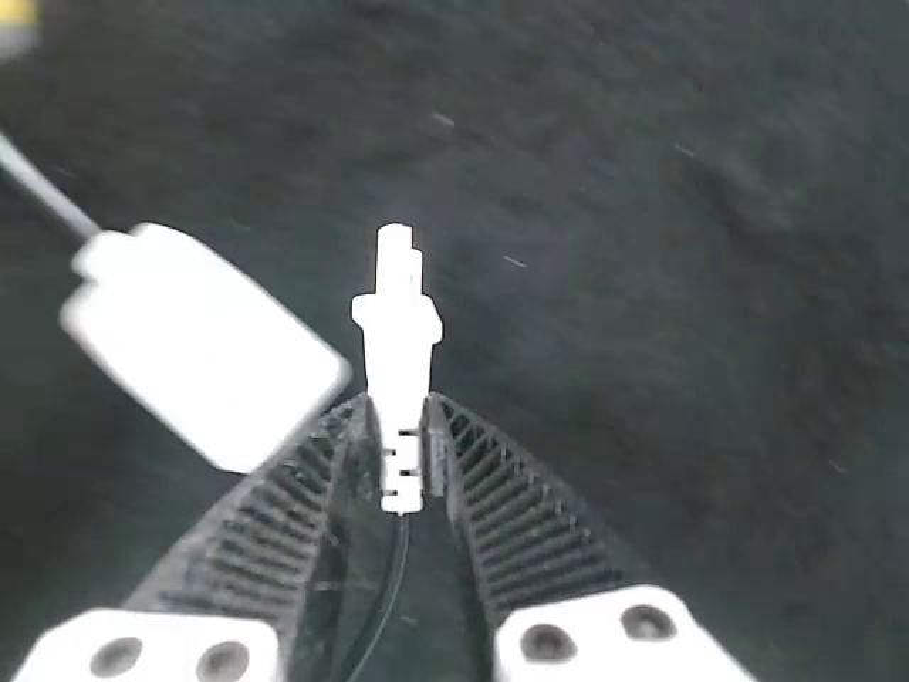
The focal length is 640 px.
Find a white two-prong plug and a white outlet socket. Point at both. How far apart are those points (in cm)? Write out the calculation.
White two-prong plug: at (395, 327), depth: about 11.1 cm
White outlet socket: at (198, 343), depth: about 13.0 cm
Gap in the image plane: about 4.1 cm
Depth gap = 13.0 - 11.1 = 1.9 cm
Distance = sqrt(gap in the image plane^2 + depth gap^2) = sqrt(4.1^2 + 1.9^2) = 4.5 cm
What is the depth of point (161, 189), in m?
0.147
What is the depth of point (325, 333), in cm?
15.0
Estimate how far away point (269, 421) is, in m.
0.129
